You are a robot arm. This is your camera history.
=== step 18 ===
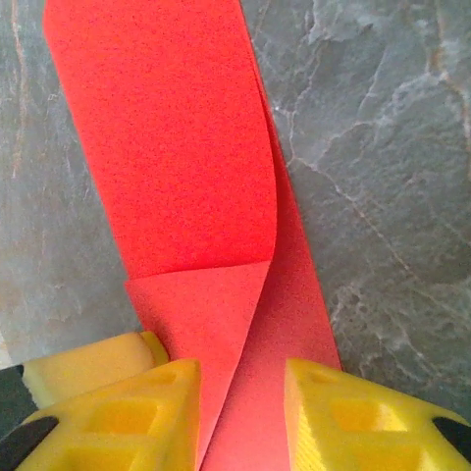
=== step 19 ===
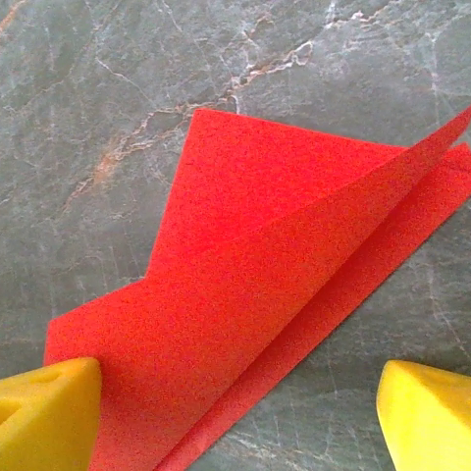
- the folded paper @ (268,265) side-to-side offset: 6 mm to the right.
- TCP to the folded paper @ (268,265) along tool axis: 9 mm.
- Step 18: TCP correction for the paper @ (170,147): 22 mm to the left, then 45 mm up.
